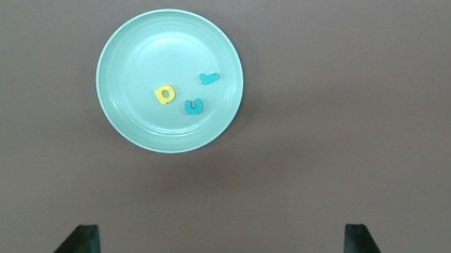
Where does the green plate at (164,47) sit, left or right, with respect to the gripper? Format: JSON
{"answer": "left"}
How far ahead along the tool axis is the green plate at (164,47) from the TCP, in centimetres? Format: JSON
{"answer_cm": 42.1}
